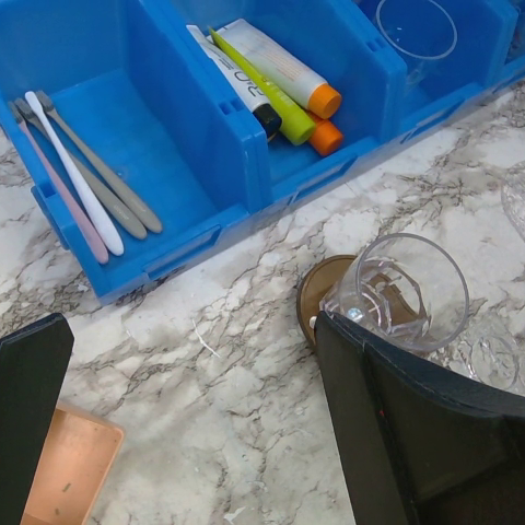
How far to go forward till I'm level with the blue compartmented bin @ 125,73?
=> 35.8cm
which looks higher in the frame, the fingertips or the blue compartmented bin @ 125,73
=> The blue compartmented bin @ 125,73
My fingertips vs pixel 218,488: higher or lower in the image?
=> Higher
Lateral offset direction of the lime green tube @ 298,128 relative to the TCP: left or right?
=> Right
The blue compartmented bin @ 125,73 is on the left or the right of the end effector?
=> Left
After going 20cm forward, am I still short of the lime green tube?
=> Yes
